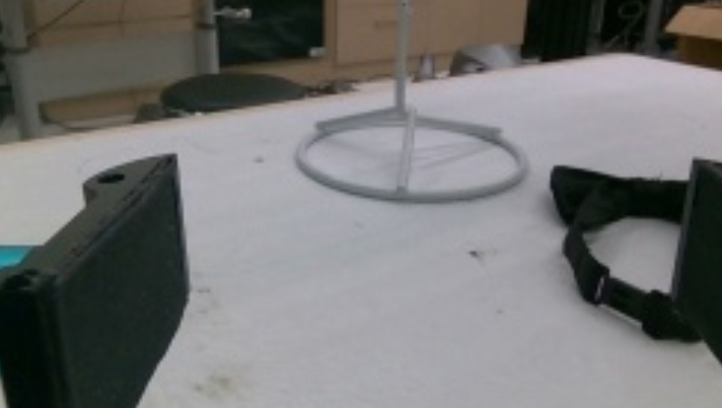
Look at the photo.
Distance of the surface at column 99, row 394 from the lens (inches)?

2.9 inches

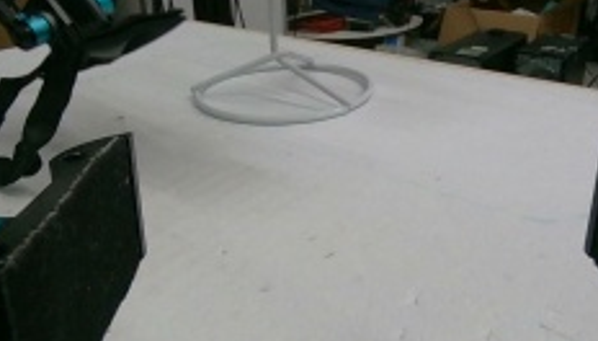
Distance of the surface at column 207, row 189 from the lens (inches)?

11.6 inches

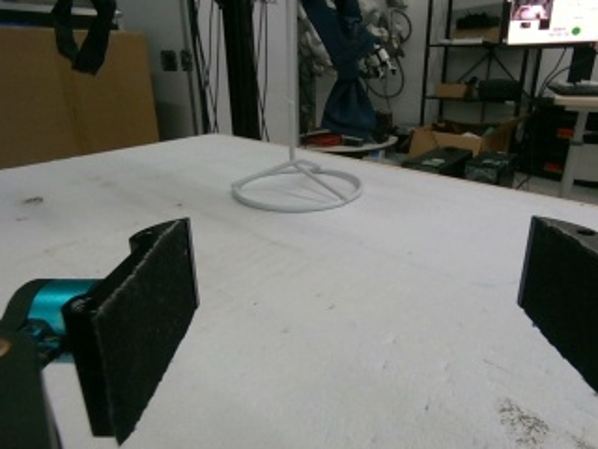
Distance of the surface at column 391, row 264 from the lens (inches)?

10.9 inches

